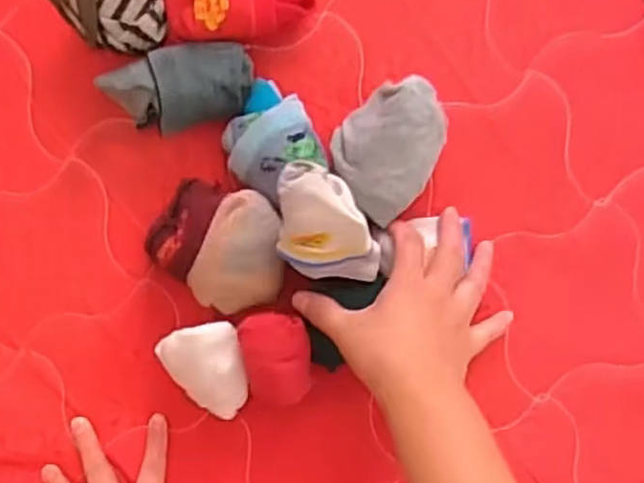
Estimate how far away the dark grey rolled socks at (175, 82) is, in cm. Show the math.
Opposite edges: (97, 88), (249, 56)
Actual size: about 11.2 cm
Size in the image = sqrt((249 - 97)^2 + (88 - 56)^2) = 155 px
Focal length: about 720 px
Depth = focal length * actual size / size in the image = 720 * 11.2 / 155 = 52.0 cm
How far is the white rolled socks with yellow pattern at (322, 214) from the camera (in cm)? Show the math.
Opposite edges: (314, 163), (314, 279)
Actual size: about 7.8 cm
Size in the image = 279 - 163 = 116 px
Depth = focal length * actual size / size in the image = 720 * 7.8 / 116 = 48.4 cm
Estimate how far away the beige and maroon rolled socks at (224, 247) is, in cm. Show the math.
Opposite edges: (145, 249), (277, 249)
Actual size: about 9.7 cm
Size in the image = 277 - 145 = 132 px
Depth = focal length * actual size / size in the image = 720 * 9.7 / 132 = 52.9 cm
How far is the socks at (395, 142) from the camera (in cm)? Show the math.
Opposite edges: (339, 176), (435, 88)
Actual size: about 9.3 cm
Size in the image = sqrt((435 - 339)^2 + (176 - 88)^2) = 130 px
Depth = focal length * actual size / size in the image = 720 * 9.3 / 130 = 51.5 cm
